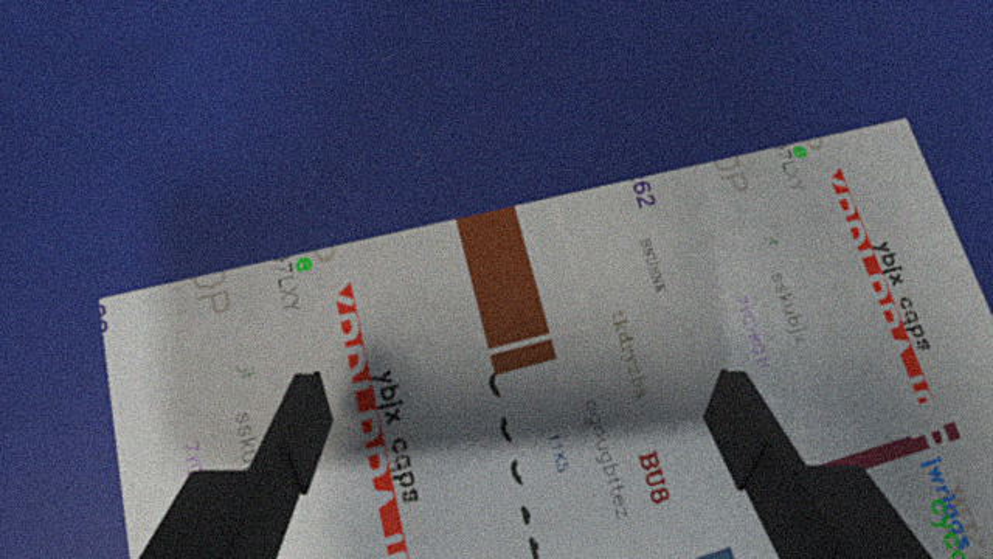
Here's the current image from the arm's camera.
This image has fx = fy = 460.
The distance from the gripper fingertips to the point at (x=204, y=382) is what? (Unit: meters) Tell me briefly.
approx 0.098 m
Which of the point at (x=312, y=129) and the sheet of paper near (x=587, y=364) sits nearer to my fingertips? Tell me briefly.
Closer one's the sheet of paper near (x=587, y=364).
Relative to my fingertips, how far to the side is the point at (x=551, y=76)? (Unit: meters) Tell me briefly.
Should be 0.015 m right.
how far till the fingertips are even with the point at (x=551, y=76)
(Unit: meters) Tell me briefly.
The point at (x=551, y=76) is 0.095 m ahead.
